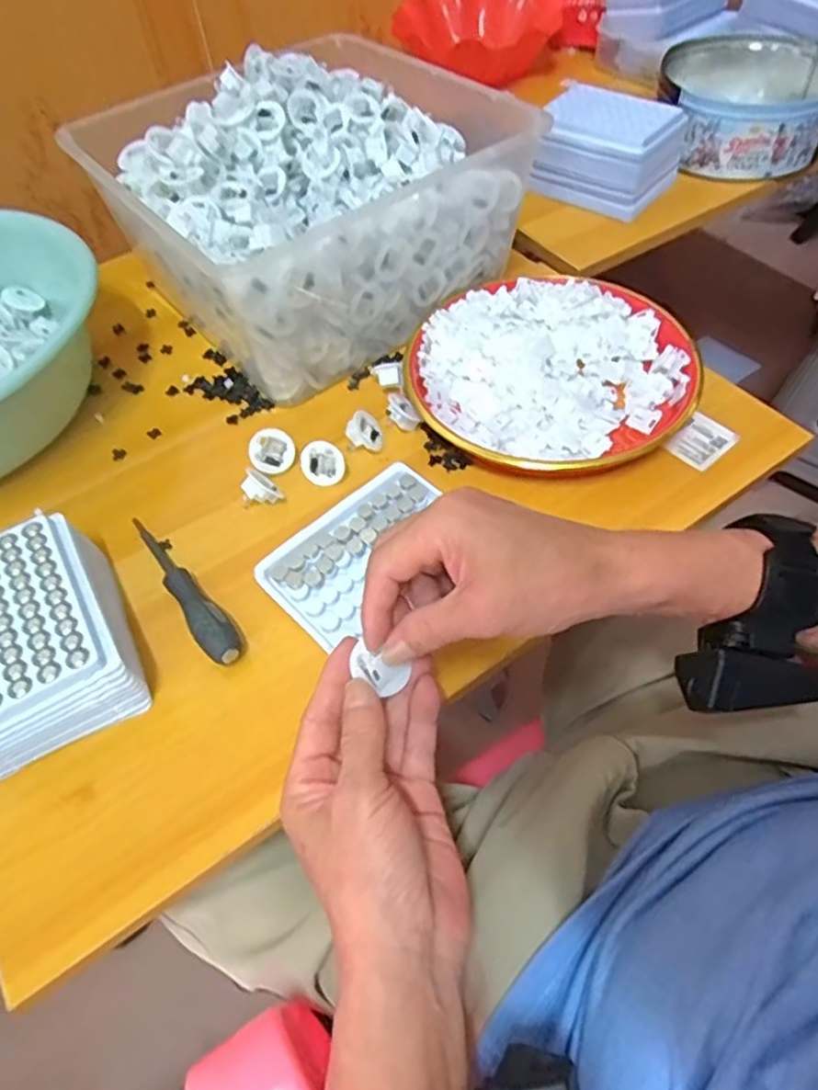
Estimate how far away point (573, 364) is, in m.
0.517
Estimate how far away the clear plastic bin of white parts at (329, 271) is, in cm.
57.7
